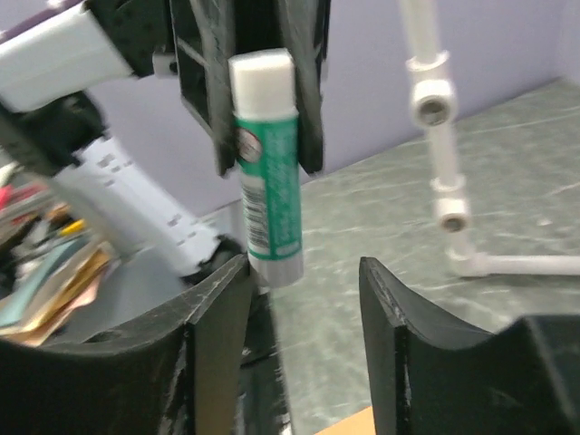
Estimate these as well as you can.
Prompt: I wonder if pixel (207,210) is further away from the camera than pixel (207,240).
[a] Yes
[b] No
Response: a

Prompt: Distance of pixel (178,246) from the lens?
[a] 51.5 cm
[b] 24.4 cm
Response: a

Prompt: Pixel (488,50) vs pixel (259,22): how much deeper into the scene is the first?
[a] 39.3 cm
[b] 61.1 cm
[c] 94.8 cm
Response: b

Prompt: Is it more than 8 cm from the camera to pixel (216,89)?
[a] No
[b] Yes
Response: b

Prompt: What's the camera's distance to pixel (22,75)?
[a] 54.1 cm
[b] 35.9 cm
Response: b

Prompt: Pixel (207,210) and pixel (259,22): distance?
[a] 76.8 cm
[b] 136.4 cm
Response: a

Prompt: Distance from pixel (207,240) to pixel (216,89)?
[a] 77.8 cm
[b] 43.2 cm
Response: b

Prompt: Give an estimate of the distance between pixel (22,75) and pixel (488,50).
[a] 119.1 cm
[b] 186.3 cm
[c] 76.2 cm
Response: c

